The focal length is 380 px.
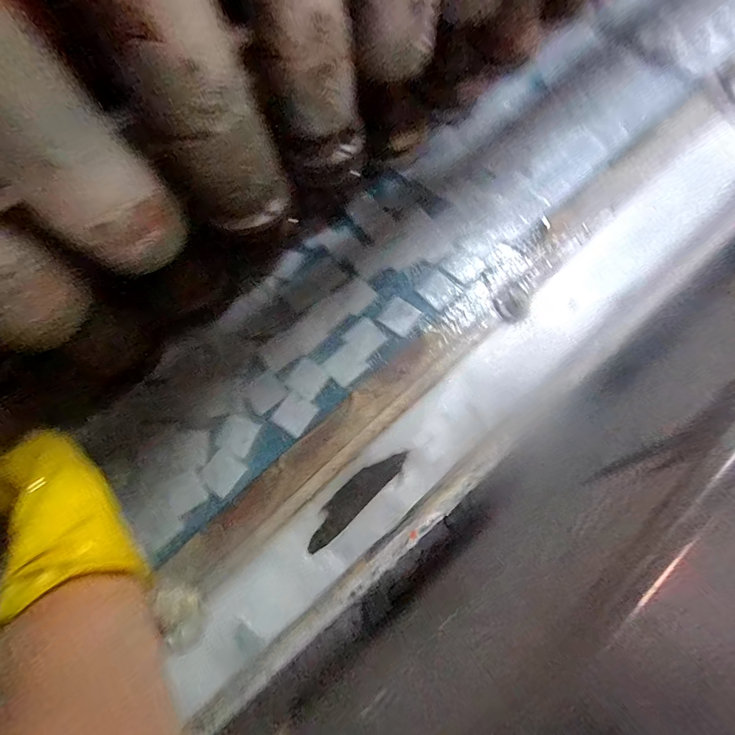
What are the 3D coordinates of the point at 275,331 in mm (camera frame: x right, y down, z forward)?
(-131, -51, 543)

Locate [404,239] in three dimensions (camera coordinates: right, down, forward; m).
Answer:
(0.056, -0.193, 0.575)

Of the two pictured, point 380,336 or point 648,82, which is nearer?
point 380,336

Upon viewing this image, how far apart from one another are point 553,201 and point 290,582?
2.088 feet

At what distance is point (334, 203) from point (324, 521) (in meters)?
0.454

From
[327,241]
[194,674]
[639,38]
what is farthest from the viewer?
[639,38]

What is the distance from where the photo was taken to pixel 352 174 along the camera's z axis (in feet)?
1.882

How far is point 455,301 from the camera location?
54.0 cm

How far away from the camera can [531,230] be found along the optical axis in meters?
0.557

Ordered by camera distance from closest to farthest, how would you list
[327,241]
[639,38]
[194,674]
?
[194,674], [327,241], [639,38]

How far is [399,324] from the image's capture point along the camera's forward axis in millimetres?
538

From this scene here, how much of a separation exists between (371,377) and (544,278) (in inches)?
11.26

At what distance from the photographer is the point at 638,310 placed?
46.7 cm

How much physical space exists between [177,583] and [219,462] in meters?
0.145

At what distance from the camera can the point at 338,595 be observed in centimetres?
35.2

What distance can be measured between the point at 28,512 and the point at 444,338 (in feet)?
1.540

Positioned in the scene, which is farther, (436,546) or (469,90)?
(469,90)

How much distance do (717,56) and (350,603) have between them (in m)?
0.908

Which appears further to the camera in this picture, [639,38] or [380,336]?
[639,38]

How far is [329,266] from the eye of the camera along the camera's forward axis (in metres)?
0.565

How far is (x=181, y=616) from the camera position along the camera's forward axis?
17.67 inches

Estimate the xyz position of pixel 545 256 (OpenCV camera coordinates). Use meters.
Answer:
(0.256, -0.159, 0.549)

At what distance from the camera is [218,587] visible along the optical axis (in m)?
0.463
